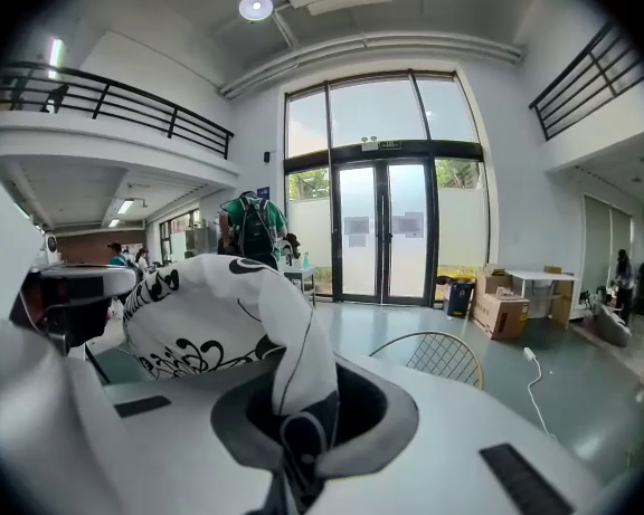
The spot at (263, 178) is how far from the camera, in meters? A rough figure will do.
2.9
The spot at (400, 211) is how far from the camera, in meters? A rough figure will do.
2.5
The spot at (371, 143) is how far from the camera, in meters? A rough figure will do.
2.5
